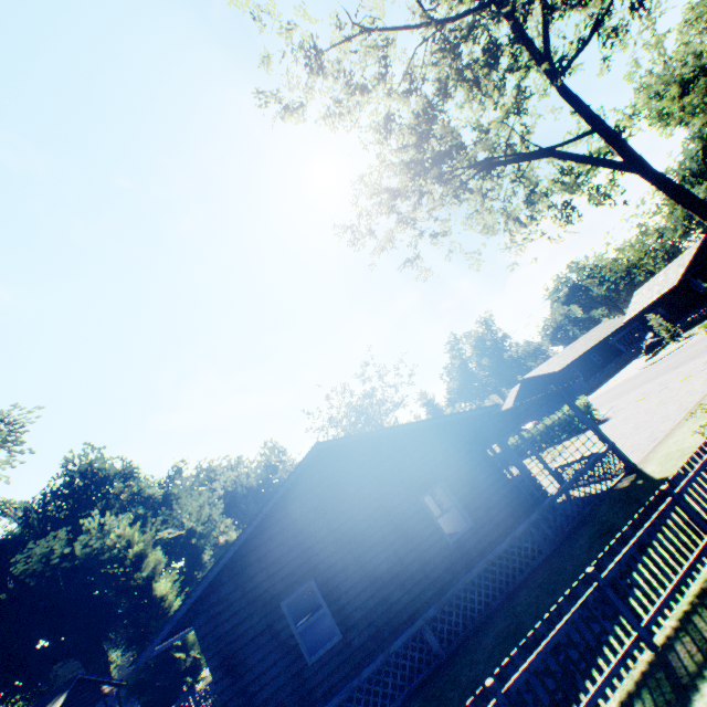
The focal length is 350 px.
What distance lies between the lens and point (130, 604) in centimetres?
2952

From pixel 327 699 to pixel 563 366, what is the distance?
5036 cm

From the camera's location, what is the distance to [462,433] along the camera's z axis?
1282cm

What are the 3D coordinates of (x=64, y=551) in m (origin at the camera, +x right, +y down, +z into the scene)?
(-27.38, 18.79, 33.50)

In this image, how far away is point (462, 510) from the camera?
37.7 ft

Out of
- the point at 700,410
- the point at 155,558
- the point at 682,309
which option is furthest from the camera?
the point at 682,309

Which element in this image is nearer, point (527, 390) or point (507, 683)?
point (507, 683)

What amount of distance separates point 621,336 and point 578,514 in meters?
54.7

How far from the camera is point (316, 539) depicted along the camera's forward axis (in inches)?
416

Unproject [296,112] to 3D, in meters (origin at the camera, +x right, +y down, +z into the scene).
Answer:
(-2.38, -10.08, 14.76)

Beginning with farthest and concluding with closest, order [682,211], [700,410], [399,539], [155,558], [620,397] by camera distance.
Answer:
[682,211] → [155,558] → [620,397] → [700,410] → [399,539]

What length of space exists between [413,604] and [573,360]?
51.5 m

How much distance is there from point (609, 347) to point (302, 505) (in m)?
58.6

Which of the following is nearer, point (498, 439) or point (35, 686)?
point (498, 439)

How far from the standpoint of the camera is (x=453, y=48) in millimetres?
12891

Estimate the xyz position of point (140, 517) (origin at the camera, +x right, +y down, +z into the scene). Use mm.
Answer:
(-26281, 20274, 43688)

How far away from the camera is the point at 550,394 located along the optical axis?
1351cm

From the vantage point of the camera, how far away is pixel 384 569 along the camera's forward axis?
10.4 m

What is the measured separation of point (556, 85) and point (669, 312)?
4047 centimetres

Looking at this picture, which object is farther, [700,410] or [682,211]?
[682,211]

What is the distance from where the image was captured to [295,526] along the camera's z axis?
10672 mm

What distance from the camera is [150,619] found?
28625 mm

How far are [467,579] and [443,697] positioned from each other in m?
2.96
